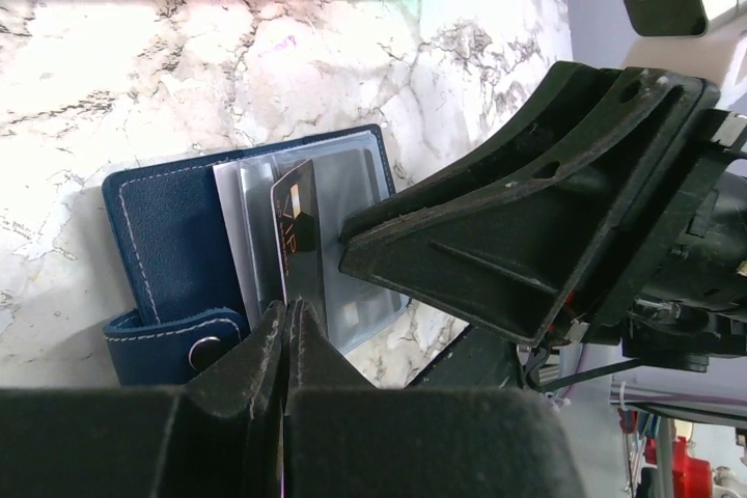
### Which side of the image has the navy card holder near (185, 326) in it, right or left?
Left.

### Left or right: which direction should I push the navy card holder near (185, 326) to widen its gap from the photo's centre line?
Left.

